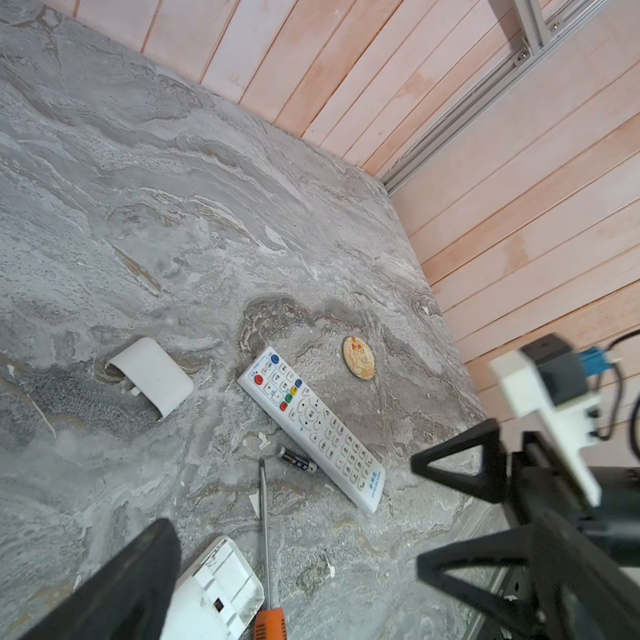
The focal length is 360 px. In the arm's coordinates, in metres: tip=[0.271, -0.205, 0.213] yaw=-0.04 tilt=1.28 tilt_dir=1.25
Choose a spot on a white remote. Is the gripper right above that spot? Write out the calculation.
White remote: pixel (269, 378)
Going straight down, the gripper lands at: (107, 605)
Offset right in the image ≈ 0.069 m
Offset up in the image ≈ 0.164 m
Image right, in the arm's axes = (cos(yaw), sin(yaw)) = (cos(-0.04), sin(-0.04)) = (0.999, -0.040)
Image up, in the arm's axes = (-sin(yaw), cos(yaw)) = (0.040, 0.999)
Move = offset right × image right + offset up × image up = 0.069 × (0.999, -0.040) + 0.164 × (0.040, 0.999) = (0.075, 0.161) m
Target = tip + move = (0.271, -0.205) + (0.075, 0.161) = (0.346, -0.044) m
Length of the move = √(0.075² + 0.161²) = 0.178 m
Lined up (within 0.02 m)? 0.178 ≥ 0.02, so no
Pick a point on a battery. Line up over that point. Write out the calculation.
Battery: pixel (294, 458)
Going straight down, the gripper lands at: (107, 605)
Offset right in the image ≈ 0.112 m
Offset up in the image ≈ 0.107 m
Image right, in the arm's axes = (cos(yaw), sin(yaw)) = (cos(-0.04), sin(-0.04)) = (0.999, -0.040)
Image up, in the arm's axes = (-sin(yaw), cos(yaw)) = (0.040, 0.999)
Move = offset right × image right + offset up × image up = 0.112 × (0.999, -0.040) + 0.107 × (0.040, 0.999) = (0.116, 0.102) m
Target = tip + move = (0.271, -0.205) + (0.116, 0.102) = (0.387, -0.103) m
Length of the move = √(0.116² + 0.102²) = 0.154 m
Already lined up (within 0.02 m)? 0.154 ≥ 0.02, so no
